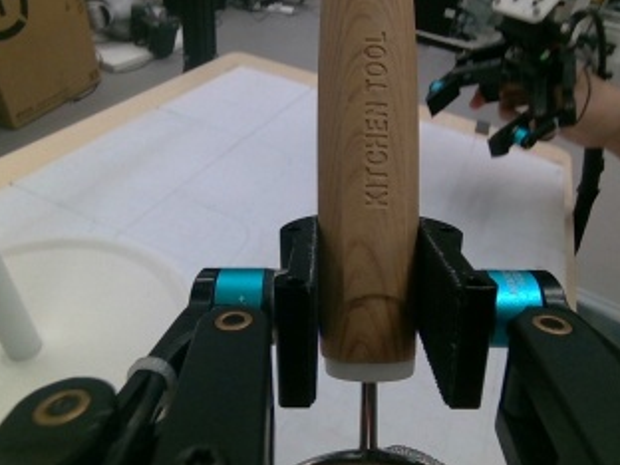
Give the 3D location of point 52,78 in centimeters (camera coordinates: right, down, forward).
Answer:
(-105.7, -63.4, 180.7)

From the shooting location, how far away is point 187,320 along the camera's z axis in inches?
3.10

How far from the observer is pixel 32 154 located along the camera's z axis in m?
0.451

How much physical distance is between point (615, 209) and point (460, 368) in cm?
203.3

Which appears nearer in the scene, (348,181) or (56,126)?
(348,181)

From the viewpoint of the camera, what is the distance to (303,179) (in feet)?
1.549

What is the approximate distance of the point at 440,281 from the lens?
0.271 feet

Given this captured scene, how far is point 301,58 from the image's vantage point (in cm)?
270.6

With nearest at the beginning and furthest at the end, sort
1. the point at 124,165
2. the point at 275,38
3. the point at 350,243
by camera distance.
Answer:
the point at 350,243
the point at 124,165
the point at 275,38

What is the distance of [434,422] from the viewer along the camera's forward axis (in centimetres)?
27.6

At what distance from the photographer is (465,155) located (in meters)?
0.562

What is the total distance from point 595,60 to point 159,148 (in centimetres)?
45.5

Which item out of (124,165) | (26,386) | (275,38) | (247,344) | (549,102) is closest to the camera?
(247,344)

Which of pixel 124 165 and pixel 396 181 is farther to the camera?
pixel 124 165

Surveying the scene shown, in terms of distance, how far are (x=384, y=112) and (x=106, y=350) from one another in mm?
256

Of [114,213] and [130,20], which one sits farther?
[130,20]

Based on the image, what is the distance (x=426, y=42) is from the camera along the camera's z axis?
3.208m

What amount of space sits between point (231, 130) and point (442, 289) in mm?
493

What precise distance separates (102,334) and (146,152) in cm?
24.9

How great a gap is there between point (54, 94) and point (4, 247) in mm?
1814

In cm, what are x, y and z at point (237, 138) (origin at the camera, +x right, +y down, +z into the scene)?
(-8.7, -11.3, 52.3)

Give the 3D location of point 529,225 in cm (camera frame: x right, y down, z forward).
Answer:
(23.8, -0.7, 45.8)

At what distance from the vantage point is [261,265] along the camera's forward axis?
1.201 feet
